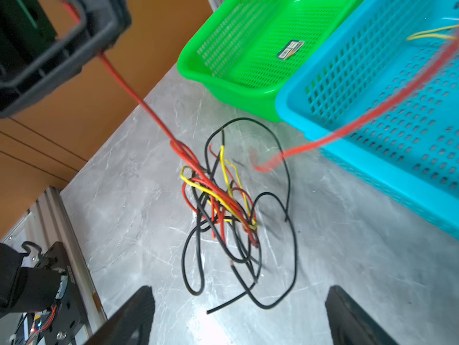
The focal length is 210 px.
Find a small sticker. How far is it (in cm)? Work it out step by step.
Pixel: (291, 48)
Edges: (280, 59), (298, 40)
Span in pixels = √((298 − 280)² + (59 − 40)²) = 26 px
Physical span ≈ 5.3 cm
Depth = focal length × physical span / span in pixels = 210 × 5.3 / 26 = 42.8 cm
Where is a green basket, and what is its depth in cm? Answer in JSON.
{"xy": [228, 58], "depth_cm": 45.4}
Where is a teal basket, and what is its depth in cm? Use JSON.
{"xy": [420, 151], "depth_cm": 25.0}
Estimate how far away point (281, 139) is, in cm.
34.2
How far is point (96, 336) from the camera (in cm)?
6.5
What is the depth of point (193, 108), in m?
0.474
